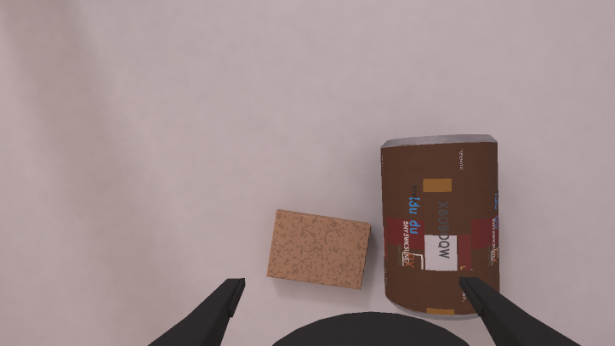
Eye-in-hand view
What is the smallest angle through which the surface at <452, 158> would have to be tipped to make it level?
Approx. 7°
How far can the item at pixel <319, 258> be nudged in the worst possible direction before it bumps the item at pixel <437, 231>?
Approx. 11 mm
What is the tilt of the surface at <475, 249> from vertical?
Approx. 76°
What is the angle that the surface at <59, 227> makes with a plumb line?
Approx. 90°
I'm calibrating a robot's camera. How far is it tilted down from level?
Approx. 89°
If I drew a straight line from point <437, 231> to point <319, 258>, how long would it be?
Approx. 93 mm
